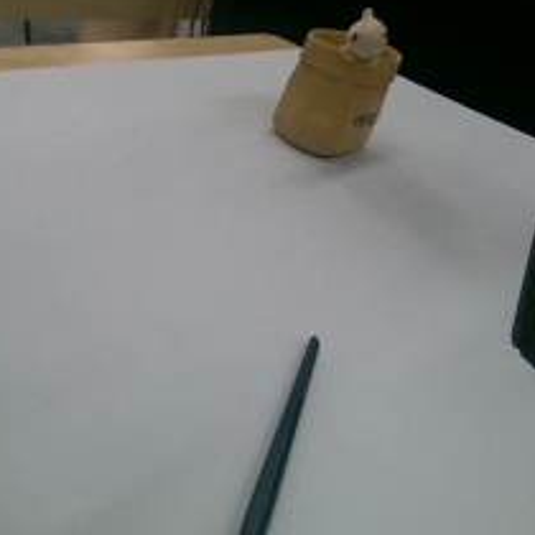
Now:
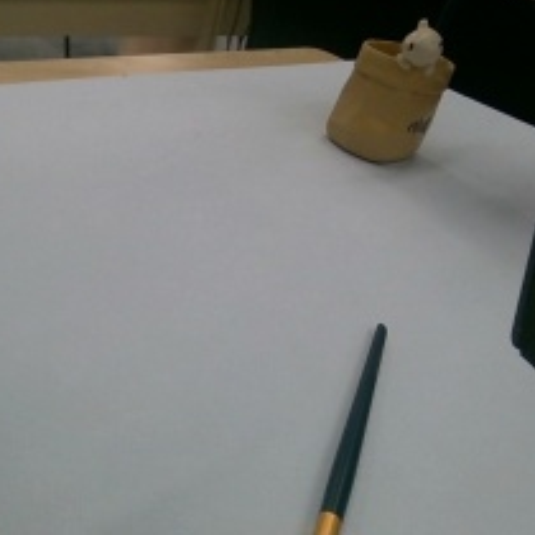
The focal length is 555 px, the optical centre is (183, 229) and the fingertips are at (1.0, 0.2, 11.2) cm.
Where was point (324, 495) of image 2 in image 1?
[249, 502]
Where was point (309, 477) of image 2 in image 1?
[240, 483]
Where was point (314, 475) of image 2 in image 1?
[244, 481]
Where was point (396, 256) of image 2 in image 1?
[337, 257]
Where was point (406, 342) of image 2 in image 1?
[342, 352]
